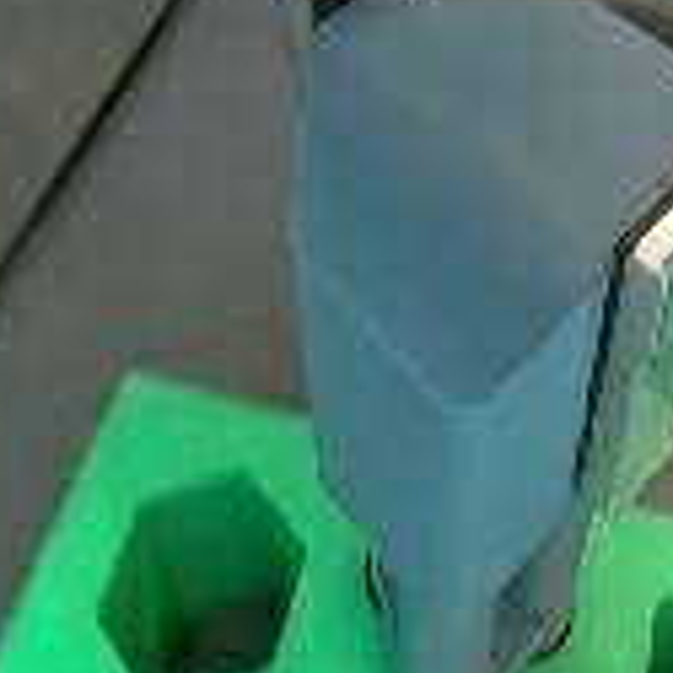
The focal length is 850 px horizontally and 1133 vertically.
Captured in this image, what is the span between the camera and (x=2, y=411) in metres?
0.32

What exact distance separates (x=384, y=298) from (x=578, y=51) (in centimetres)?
5.9

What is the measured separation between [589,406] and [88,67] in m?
0.32

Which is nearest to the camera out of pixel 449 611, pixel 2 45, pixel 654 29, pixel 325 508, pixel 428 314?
pixel 428 314

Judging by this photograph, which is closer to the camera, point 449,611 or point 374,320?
point 374,320

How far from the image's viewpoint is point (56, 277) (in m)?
0.36

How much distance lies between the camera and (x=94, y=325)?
1.119ft

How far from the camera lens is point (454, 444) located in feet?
0.41

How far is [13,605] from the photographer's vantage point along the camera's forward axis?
279 millimetres

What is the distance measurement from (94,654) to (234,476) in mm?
51

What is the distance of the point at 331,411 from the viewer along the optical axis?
153 millimetres

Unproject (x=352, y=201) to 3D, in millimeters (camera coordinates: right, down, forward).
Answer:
(3, -15, 135)

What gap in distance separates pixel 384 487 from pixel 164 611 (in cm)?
12.3

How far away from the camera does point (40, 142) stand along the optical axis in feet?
1.24

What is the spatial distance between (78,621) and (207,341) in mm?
128

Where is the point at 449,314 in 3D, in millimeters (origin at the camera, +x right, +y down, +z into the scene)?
(17, -2, 123)

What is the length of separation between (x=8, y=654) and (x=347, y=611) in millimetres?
85

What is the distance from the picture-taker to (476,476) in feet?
0.42

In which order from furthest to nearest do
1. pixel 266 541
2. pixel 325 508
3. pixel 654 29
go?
pixel 654 29, pixel 266 541, pixel 325 508

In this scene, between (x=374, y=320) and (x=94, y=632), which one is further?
(x=94, y=632)

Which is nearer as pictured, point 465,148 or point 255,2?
point 465,148

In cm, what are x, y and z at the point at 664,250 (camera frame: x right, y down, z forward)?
(4.9, -1.0, 12.2)

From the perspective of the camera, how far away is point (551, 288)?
0.411 ft
